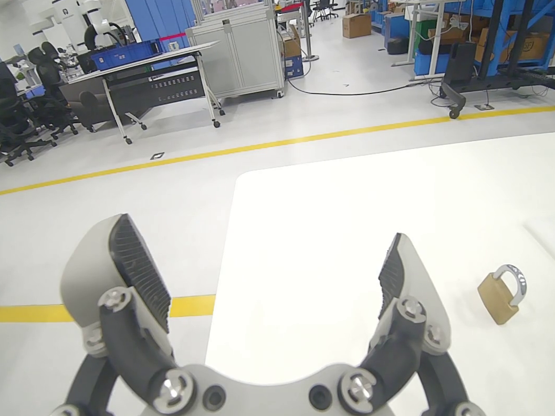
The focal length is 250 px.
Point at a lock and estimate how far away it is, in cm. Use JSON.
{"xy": [502, 295], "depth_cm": 24.0}
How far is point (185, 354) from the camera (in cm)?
96.2
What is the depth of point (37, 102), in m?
3.19
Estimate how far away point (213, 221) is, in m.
1.53
